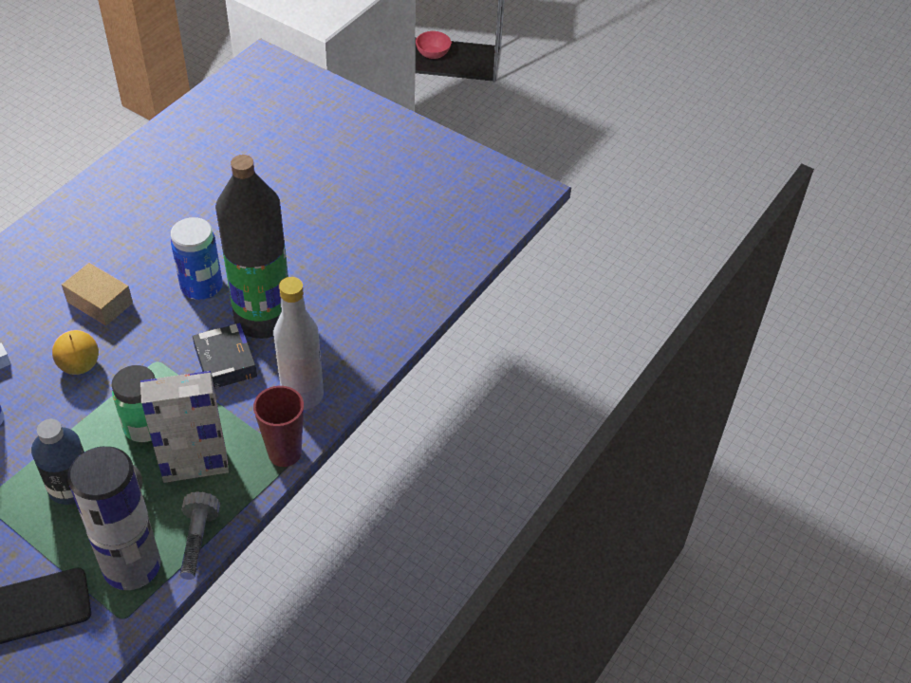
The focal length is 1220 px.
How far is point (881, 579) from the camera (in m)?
2.543
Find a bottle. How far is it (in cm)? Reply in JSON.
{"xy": [56, 458], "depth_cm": 155.7}
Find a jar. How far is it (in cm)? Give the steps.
Pixel: (195, 258)
Edges: (188, 218), (204, 298)
Apparent size = sqrt((204 - 188)^2 + (298 - 218)^2) = 82 px
Physical size ≈ 12.6 cm
Distance from the camera = focal length * physical size / apparent size = 1220 * 12.6 / 82 = 187.5 cm
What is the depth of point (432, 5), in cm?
376.9
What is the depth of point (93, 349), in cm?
174.6
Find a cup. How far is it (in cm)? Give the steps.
Pixel: (283, 435)
Edges: (278, 386), (278, 465)
Apparent size = 465 - 386 = 79 px
Physical size ≈ 11.2 cm
Distance from the camera = focal length * physical size / apparent size = 1220 * 11.2 / 79 = 173.0 cm
